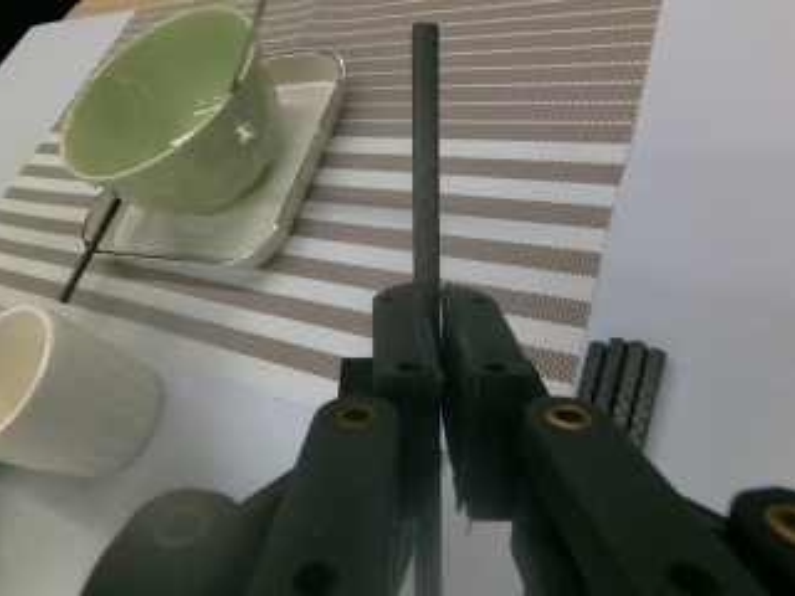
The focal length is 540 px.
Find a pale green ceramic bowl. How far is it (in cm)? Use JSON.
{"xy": [212, 140], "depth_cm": 25.3}
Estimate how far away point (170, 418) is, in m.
0.260
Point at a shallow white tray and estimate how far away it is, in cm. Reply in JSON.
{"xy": [229, 237], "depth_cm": 29.9}
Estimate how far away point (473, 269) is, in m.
0.235
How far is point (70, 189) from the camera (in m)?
0.392
